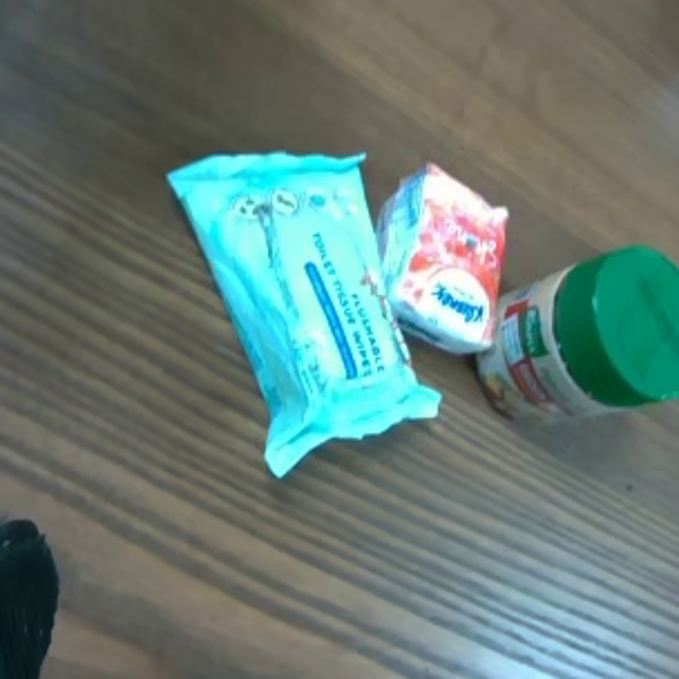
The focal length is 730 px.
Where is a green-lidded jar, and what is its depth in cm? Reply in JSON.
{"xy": [595, 354], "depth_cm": 28.6}
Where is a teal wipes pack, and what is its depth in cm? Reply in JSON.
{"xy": [278, 208], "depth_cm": 28.4}
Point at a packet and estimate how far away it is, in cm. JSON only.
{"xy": [441, 226], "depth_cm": 31.8}
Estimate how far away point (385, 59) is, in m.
0.370
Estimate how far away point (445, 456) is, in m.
0.329
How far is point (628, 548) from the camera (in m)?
0.373
